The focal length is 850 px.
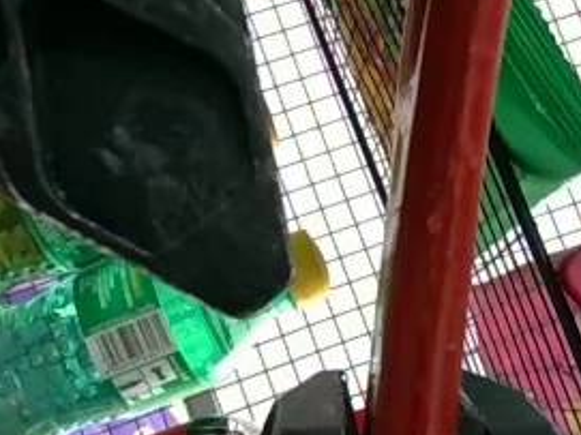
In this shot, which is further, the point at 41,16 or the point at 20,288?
the point at 20,288

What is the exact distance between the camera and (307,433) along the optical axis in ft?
0.259

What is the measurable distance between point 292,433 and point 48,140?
0.036m

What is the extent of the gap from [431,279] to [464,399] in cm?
1.7

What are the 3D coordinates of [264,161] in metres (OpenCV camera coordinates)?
(-0.002, -0.004, 0.064)

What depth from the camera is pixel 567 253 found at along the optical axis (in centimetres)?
20.7

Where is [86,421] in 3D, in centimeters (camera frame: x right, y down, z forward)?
(-7.8, 7.8, 31.9)

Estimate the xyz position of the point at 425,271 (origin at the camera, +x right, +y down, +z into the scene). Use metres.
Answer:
(0.012, 0.005, 0.073)

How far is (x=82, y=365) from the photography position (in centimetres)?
30.7

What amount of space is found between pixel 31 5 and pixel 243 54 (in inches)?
0.58

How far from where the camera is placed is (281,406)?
0.085 meters

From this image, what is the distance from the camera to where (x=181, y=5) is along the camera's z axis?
0.197 ft

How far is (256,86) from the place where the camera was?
0.063 metres

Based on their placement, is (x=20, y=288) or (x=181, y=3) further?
(x=20, y=288)

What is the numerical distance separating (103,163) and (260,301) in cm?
1.6

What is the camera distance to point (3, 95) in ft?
0.194

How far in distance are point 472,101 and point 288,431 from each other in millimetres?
34

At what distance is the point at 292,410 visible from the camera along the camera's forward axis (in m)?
0.083

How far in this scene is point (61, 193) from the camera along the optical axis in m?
0.062
